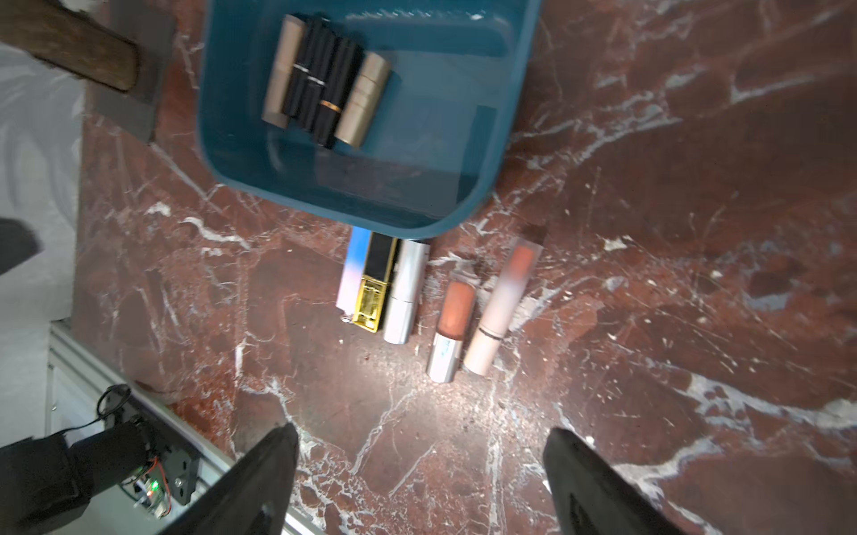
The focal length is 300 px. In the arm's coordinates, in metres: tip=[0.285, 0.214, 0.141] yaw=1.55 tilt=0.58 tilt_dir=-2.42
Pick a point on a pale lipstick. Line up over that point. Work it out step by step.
Pale lipstick: pixel (496, 305)
Where the gripper would land: (492, 342)
Gap right in the picture: about 0.002 m
Gap up in the picture: about 0.023 m
Picture right, in the arm's axes = (cos(yaw), sin(yaw)) = (cos(1.55), sin(1.55)) = (0.021, 1.000)
Picture up, in the arm's axes = (-sin(yaw), cos(yaw)) = (-1.000, 0.021)
Move = gap right * picture right + gap up * picture up = 0.002 * (0.021, 1.000) + 0.023 * (-1.000, 0.021) = (-0.023, 0.002) m
New position = tip + move = (0.285, 0.214) + (-0.023, 0.002) = (0.262, 0.216) m
Distance to move = sqrt((-0.023)^2 + 0.002^2) = 0.023 m
Lined up before the move (within 0.02 m)? 0.023 >= 0.02, so no
